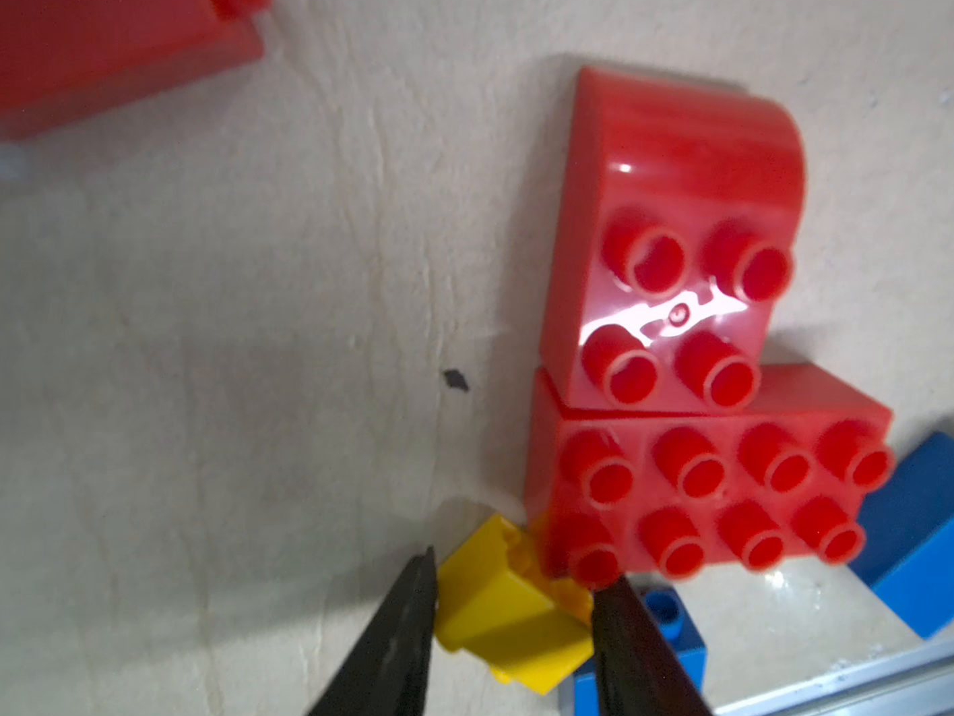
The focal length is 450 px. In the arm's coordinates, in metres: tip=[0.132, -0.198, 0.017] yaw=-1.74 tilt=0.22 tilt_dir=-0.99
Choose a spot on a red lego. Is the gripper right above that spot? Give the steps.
Red lego: pixel (684, 164)
Spot straight below the gripper: (513, 590)
Offset right in the image ≈ 0.022 m
Offset up in the image ≈ 0.079 m
Image right, in the arm's axes = (cos(yaw), sin(yaw)) = (cos(-1.74), sin(-1.74)) = (-0.168, -0.986)
Image up, in the arm's axes = (-sin(yaw), cos(yaw)) = (0.986, -0.168)
Move = offset right × image right + offset up × image up = 0.022 × (-0.168, -0.986) + 0.079 × (0.986, -0.168) = (0.074, -0.035) m
Target = tip + move = (0.132, -0.198) + (0.074, -0.035) = (0.206, -0.233) m
Length of the move = √(0.074² + (-0.035)²) = 0.082 m
Lined up (within 0.02 m)? 0.082 ≥ 0.02, so no
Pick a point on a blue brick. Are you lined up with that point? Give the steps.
Blue brick: pixel (953, 527)
Spot straight below the gripper: (513, 590)
Offset right in the image ≈ 0.100 m
Offset up in the image ≈ 0.007 m
Image right, in the arm's axes = (cos(yaw), sin(yaw)) = (cos(-1.74), sin(-1.74)) = (-0.168, -0.986)
Image up, in the arm's axes = (-sin(yaw), cos(yaw)) = (0.986, -0.168)
Move = offset right × image right + offset up × image up = 0.100 × (-0.168, -0.986) + 0.007 × (0.986, -0.168) = (-0.010, -0.100) m
Target = tip + move = (0.132, -0.198) + (-0.010, -0.100) = (0.122, -0.298) m
Length of the move = √((-0.010)² + (-0.100)²) = 0.100 m
Lined up (within 0.02 m)? 0.100 ≥ 0.02, so no
